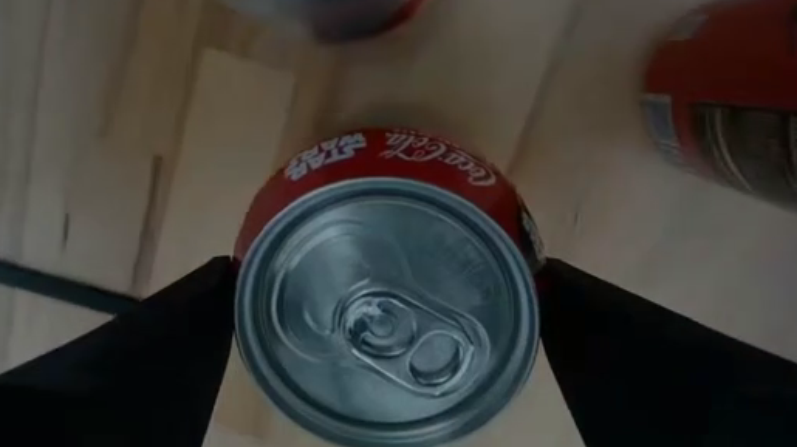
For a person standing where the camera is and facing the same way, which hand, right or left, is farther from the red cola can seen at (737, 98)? left
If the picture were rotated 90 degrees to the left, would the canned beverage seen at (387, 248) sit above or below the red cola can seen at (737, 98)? below
